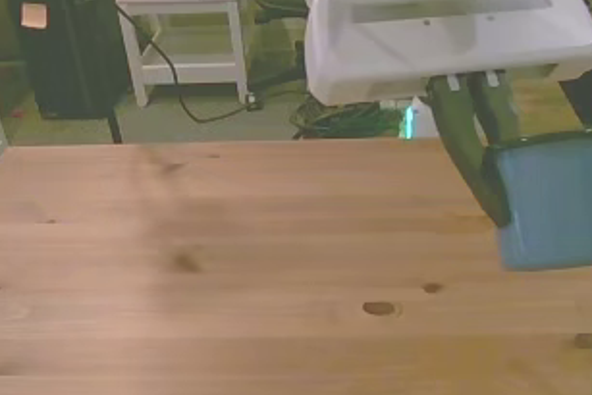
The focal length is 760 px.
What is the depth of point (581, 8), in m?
0.521
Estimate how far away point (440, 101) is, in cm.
49.0
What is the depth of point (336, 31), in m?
0.477
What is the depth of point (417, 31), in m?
0.489
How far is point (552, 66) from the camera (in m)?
0.521
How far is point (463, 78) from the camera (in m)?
0.492
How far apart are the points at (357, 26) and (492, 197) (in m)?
0.138
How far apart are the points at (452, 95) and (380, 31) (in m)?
0.061
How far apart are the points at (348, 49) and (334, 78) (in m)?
0.022
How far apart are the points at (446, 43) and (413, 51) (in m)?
0.024
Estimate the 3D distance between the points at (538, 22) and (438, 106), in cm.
9.2
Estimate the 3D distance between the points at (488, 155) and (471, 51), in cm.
7.1
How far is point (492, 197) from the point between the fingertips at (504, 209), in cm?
1.4
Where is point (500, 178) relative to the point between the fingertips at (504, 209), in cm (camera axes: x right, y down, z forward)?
-0.3, -1.9, -0.5
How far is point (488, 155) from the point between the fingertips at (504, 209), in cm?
3.5
